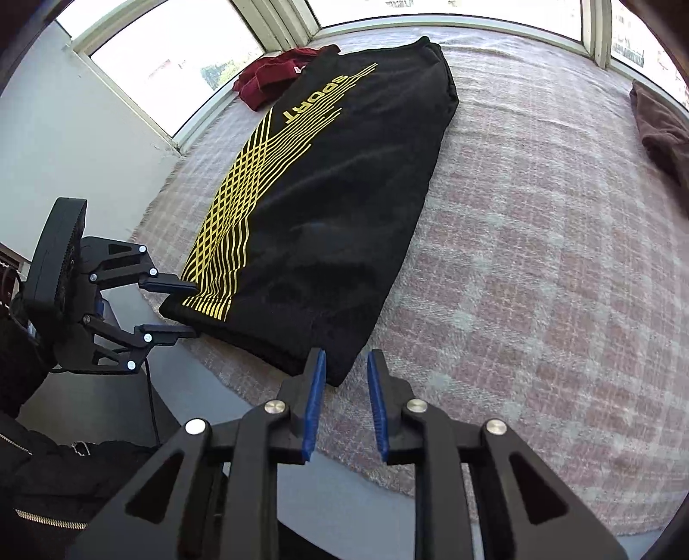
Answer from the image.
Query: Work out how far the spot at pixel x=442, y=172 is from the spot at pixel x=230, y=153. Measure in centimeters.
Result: Close to 28.8 cm.
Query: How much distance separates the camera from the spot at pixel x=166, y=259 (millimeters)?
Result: I'd estimate 281 mm.
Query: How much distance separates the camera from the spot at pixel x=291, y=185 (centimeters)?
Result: Roughly 22.7 cm.
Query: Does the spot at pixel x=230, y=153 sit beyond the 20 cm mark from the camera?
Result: Yes
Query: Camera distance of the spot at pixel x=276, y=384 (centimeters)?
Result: Around 17.2 cm.
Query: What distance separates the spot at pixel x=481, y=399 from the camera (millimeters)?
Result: It's roughly 125 mm from the lens.
